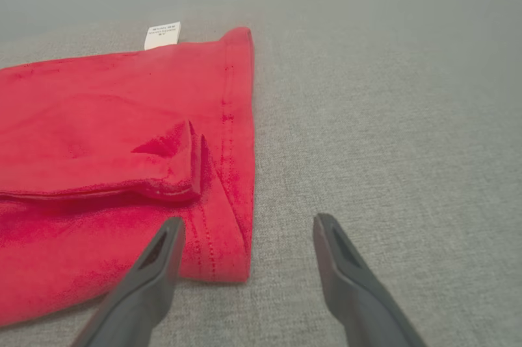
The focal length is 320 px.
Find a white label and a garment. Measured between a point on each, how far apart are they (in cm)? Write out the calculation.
White label: pixel (162, 35), depth ≈ 25.5 cm
Garment: pixel (110, 161), depth ≈ 14.4 cm
Offset across the image ≈ 11.4 cm
Depth offset = 25.5 - 14.4 = 11.1 cm
Total distance = sqrt(offset across the image^2 + depth offset^2) = sqrt(11.4^2 + 11.1^2) = 15.9 cm
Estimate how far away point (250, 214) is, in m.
0.14
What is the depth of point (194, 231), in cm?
12.9
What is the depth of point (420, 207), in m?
0.14
